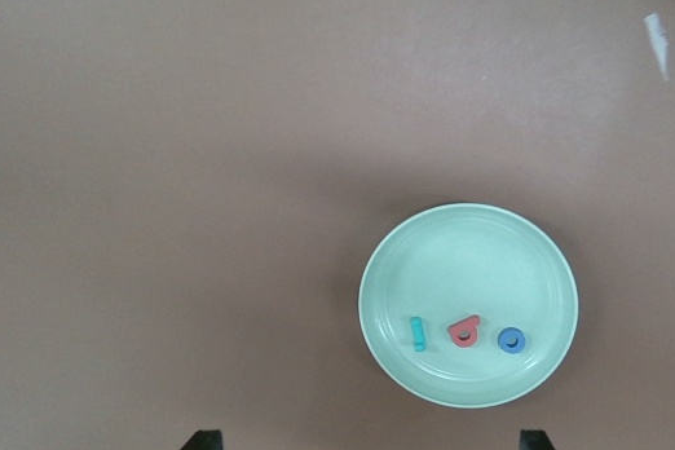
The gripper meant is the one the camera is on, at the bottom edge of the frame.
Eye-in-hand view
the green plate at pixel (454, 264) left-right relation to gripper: right
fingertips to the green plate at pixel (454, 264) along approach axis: 31 cm
